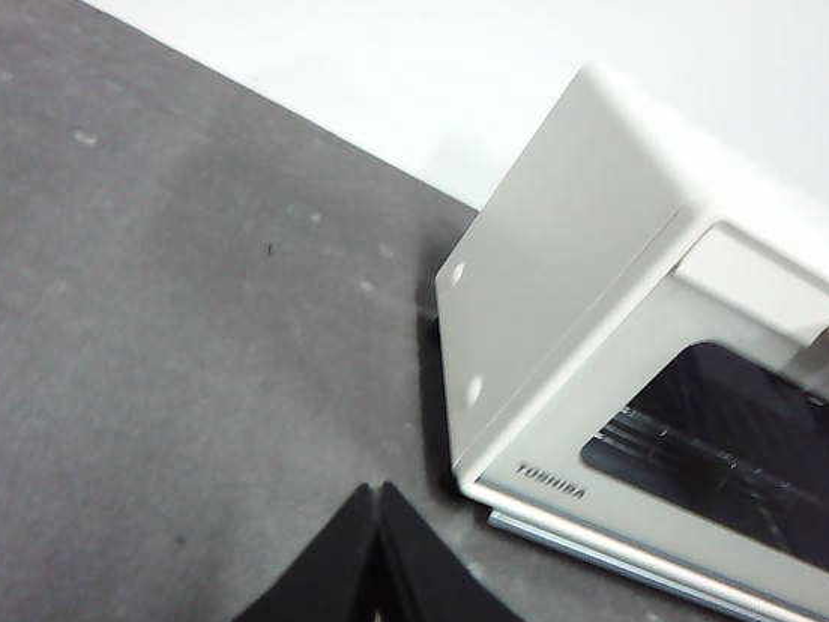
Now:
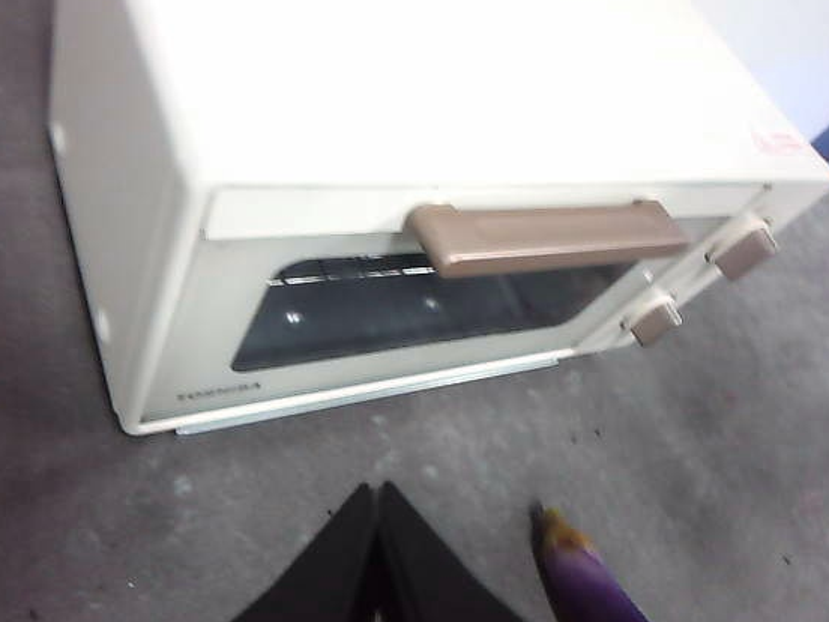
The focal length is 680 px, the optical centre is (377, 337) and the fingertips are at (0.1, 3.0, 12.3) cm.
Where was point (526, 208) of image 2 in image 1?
out of view
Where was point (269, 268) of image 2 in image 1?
[687, 338]
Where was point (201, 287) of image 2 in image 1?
[632, 329]
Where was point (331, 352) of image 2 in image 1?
[664, 488]
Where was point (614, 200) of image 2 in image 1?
out of view
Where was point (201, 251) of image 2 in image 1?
[660, 287]
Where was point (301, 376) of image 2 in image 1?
[619, 505]
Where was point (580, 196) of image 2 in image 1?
out of view
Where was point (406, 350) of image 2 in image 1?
[722, 533]
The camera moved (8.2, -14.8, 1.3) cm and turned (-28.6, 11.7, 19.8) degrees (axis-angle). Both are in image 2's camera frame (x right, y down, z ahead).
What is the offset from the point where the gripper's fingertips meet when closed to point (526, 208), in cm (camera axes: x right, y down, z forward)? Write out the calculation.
Match in image 1: out of view, so can't triangulate
Depth by eye ≈ 26.8 cm
Right of the camera = (x - centre x) * depth / focal length = (526 - 377) * 26.8 / 680 = 5.9 cm
Down from the camera = (y - centre y) * depth / focal length = (208 - 337) * 26.8 / 680 = -5.1 cm
Offset = (right, down, depth) - fingertips = (5.9, -5.1, 26.8) - (0.1, 3.0, 12.3) = (5.8, -8.1, 14.5) cm
Between the fingers? no
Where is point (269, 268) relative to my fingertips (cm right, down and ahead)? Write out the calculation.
Match in image 1: (687, 338)
Lens distortion: small
Without the rotation = (687, 338) rotated by (28.6, -11.7, -19.8) degrees = (487, -112)
Disparity in y = -112 - 268 = -380 px
Pixels from centre = -112 - 337 = -449 px
Depth = (focal length * move down - pixels from centre * move ahead) / disparity = (680 * (-14.8) - (-449) * 1.3) / (-380) = (-10064 - (-583.7)) / (-380) = -9480.3 / (-380) = 24.9 cm
Right of the camera = (x - centre x) * depth / focal length = (269 - 377) * 24.9 / 680 = -4.0 cm
Down from the camera = (y - centre y) * depth / focal length = (268 - 337) * 24.9 / 680 = -2.5 cm
Offset = (right, down, depth) - fingertips = (-4.0, -2.5, 24.9) - (0.1, 3.0, 12.3) = (-4.1, -5.5, 12.6) cm
Between the fingers? no
